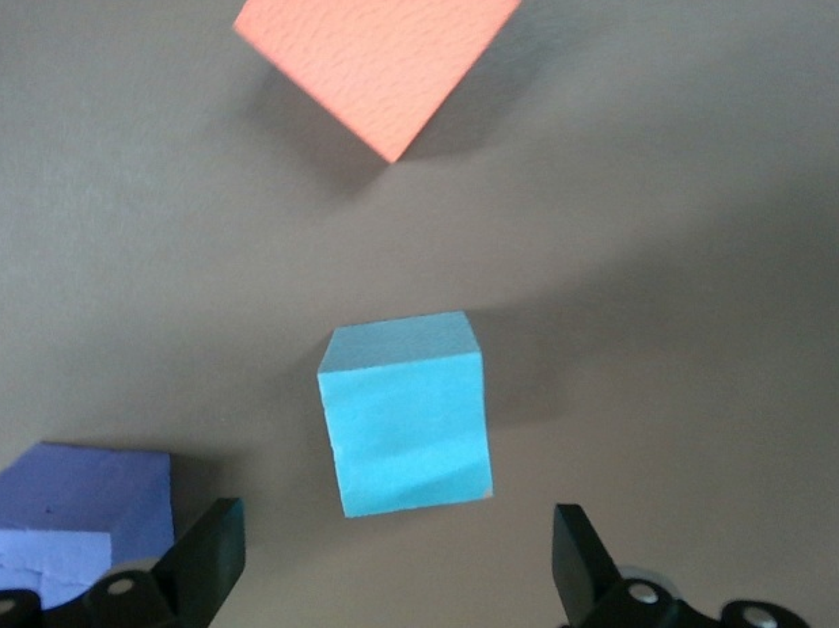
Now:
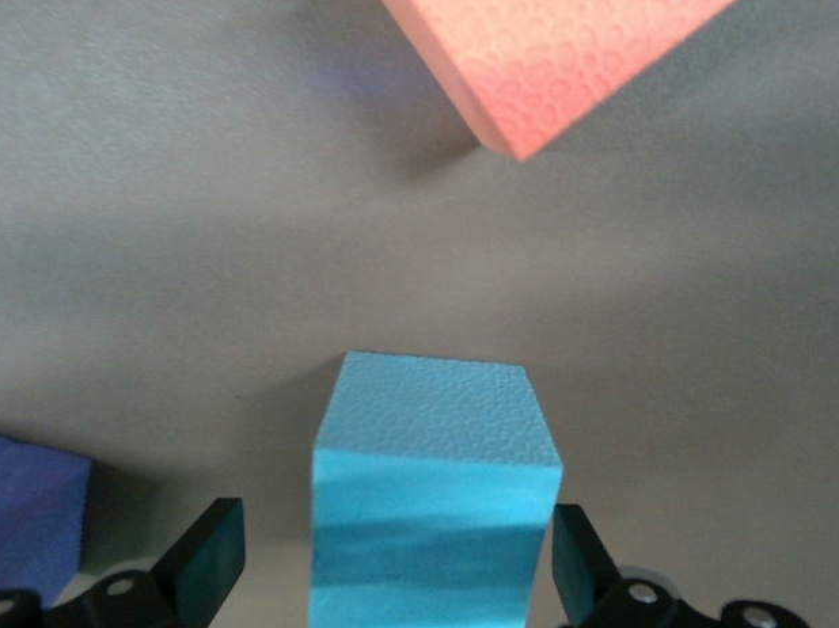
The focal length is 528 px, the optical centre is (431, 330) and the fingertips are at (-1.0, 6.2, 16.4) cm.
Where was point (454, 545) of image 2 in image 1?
[425, 420]
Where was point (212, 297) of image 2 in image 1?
[233, 310]
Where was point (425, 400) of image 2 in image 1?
[391, 340]
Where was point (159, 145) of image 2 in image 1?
[178, 213]
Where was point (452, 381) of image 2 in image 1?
[410, 327]
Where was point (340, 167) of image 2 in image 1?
[300, 199]
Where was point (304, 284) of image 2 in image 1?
[294, 285]
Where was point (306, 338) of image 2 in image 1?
[304, 324]
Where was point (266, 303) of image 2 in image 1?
[271, 304]
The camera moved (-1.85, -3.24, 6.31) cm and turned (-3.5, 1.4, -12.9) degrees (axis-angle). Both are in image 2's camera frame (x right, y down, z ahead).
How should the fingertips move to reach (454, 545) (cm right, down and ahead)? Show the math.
Same point in image 1: (425, 420)
Lens distortion: small
Corrected for the turn = (425, 420) rotated by (3.5, -1.4, 12.9) degrees = (396, 382)
Disparity in y = 382 − 545 = -163 px
Pixels from centre = 382 − 330 = 52 px
Depth = (focal length × move down − pixels from centre × move ahead) / disparity = (528 × (-3.24) − 52 × 6.31) / (-163) = (-1710.72 − 328.12) / (-163) = -2038.84 / (-163) = 12.5 cm
Right of the camera = (x − centre x) × depth / focal length = (454 − 431) × 12.5 / 528 = 0.5 cm
Down from the camera = (y − centre y) × depth / focal length = (545 − 330) × 12.5 / 528 = 5.1 cm
Offset = (right, down, depth) − fingertips = (0.5, 5.1, 12.5) − (-1.0, 6.2, 16.4) = (1.5, -1.1, -3.9) cm
Between the fingers? maybe
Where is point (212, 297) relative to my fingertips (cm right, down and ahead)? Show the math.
Same point in image 1: (233, 310)
Lens distortion: small
Corrected for the turn = (233, 310) rotated by (3.5, -1.4, 12.9) degrees = (230, 232)
Disparity in y = 232 − 297 = -65 px
Pixels from centre = 232 − 330 = -98 px
Depth = (focal length × move down − pixels from centre × move ahead) / disparity = (528 × (-3.24) − (-98) × 6.31) / (-65) = (-1710.72 − (-618.38)) / (-65) = -1092.34 / (-65) = 16.8 cm
Right of the camera = (x − centre x) × depth / focal length = (212 − 431) × 16.8 / 528 = -7.0 cm
Down from the camera = (y − centre y) × depth / focal length = (297 − 330) × 16.8 / 528 = -1.1 cm
Offset = (right, down, depth) − fingertips = (-7.0, -1.1, 16.8) − (-1.0, 6.2, 16.4) = (-6.0, -7.3, 0.4) cm
Between the fingers? no
